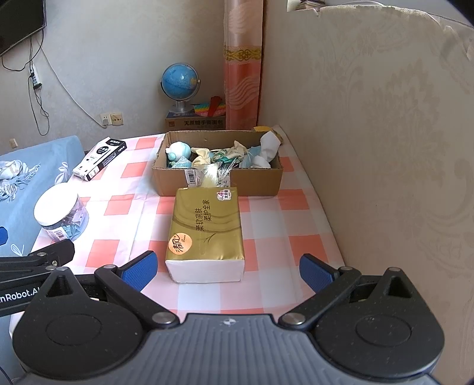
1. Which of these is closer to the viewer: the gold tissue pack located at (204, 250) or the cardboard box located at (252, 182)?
The gold tissue pack
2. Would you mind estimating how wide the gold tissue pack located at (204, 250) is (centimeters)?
9.2 cm
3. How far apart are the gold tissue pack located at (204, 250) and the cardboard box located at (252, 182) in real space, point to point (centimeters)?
17.2 cm
